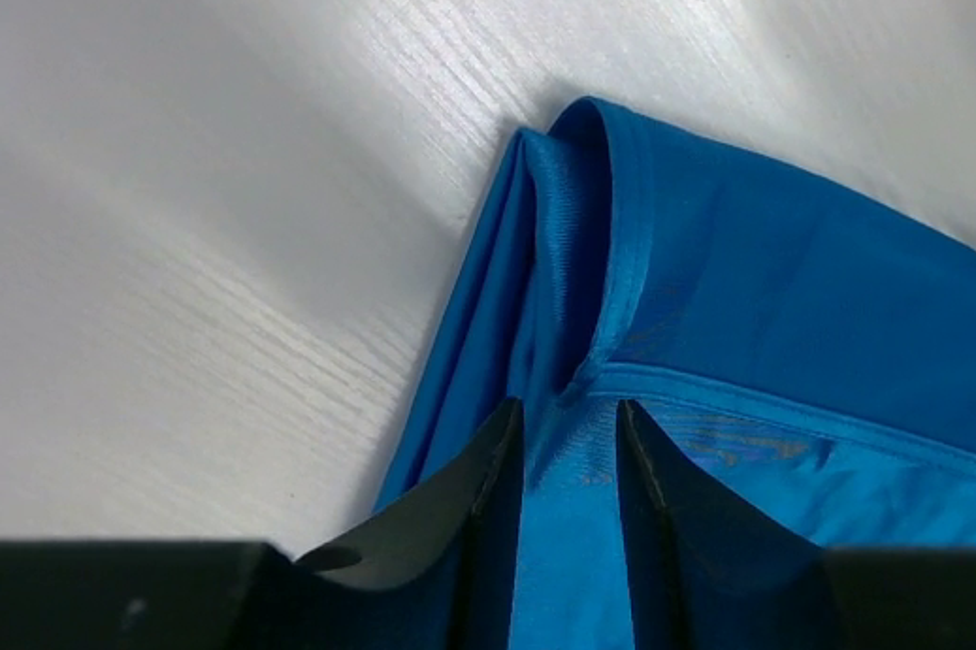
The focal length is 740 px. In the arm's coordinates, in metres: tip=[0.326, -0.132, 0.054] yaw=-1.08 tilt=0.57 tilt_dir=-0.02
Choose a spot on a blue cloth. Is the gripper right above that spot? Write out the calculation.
Blue cloth: at (880, 385)
Spot straight below the gripper: (543, 380)
Offset right in the image ≈ 0.101 m
Offset up in the image ≈ -0.020 m
Image right, in the arm's axes = (cos(yaw), sin(yaw)) = (cos(-1.08), sin(-1.08)) = (0.471, -0.882)
Image up, in the arm's axes = (-sin(yaw), cos(yaw)) = (0.882, 0.471)
Move = offset right × image right + offset up × image up = 0.101 × (0.471, -0.882) + (-0.020) × (0.882, 0.471) = (0.030, -0.099) m
Goal = tip + move = (0.326, -0.132) + (0.030, -0.099) = (0.356, -0.231) m
Length of the move = √(0.030² + (-0.099)²) = 0.103 m
Lined up (within 0.02 m)? 0.103 ≥ 0.02, so no
